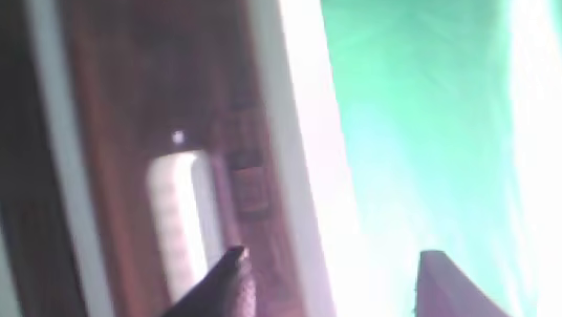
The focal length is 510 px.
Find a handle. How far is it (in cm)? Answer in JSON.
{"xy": [177, 224], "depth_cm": 20.9}
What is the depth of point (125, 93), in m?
0.211
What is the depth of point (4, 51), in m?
0.213
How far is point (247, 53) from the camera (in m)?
0.208
